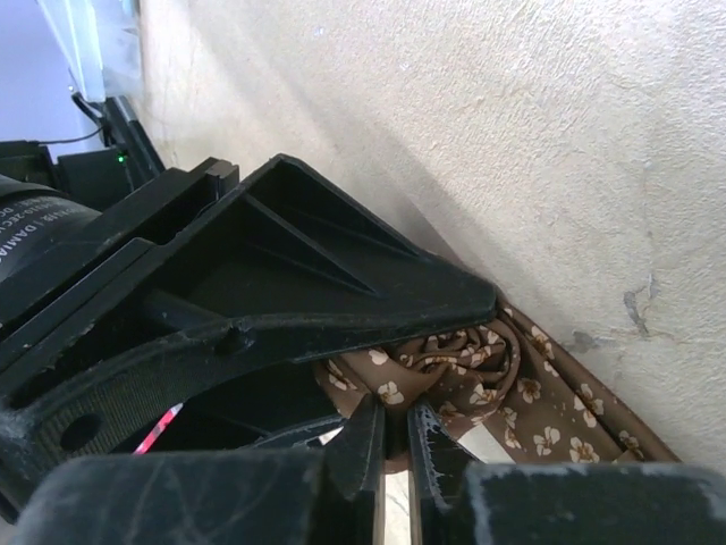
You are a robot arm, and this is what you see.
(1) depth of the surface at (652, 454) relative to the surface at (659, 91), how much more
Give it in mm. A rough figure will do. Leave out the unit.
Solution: 23
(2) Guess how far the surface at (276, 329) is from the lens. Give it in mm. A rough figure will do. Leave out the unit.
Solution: 118
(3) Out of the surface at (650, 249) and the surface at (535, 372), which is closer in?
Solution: surface at (650, 249)
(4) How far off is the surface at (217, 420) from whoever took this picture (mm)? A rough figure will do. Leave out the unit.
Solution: 156
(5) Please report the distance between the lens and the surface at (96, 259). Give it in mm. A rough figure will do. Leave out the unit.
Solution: 122
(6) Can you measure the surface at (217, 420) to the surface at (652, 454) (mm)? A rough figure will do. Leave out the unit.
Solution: 125
